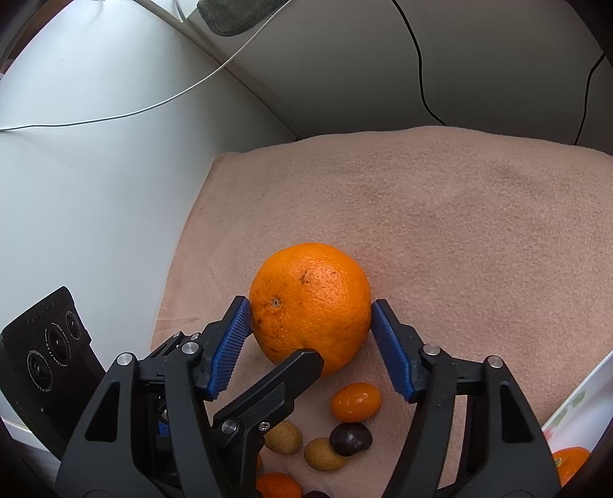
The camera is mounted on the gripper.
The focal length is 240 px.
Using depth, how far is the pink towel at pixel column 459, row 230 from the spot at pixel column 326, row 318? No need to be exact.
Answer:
92 millimeters
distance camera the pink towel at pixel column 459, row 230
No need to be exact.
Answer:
118 millimeters
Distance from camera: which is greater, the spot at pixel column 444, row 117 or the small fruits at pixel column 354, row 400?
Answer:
the spot at pixel column 444, row 117
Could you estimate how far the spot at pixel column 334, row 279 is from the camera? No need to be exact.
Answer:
106 millimeters
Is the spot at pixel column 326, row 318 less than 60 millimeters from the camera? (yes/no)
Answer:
no
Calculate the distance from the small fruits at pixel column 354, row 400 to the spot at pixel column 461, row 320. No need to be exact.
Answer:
73 millimeters
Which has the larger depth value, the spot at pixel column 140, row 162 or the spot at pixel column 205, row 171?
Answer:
the spot at pixel column 205, row 171
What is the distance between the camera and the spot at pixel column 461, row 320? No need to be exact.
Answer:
103 millimeters
